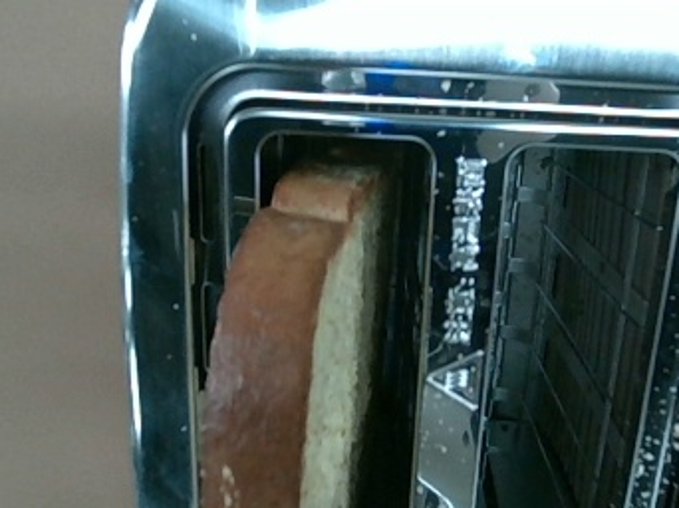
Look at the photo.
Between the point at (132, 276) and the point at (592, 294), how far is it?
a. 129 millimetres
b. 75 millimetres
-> a. 129 millimetres
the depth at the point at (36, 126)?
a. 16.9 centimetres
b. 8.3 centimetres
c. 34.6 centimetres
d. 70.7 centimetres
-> c. 34.6 centimetres
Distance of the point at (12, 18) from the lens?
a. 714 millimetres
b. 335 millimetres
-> b. 335 millimetres
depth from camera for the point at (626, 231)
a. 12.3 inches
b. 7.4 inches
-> b. 7.4 inches
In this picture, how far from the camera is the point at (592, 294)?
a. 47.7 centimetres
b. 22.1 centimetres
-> b. 22.1 centimetres
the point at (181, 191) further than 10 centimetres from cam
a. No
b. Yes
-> b. Yes
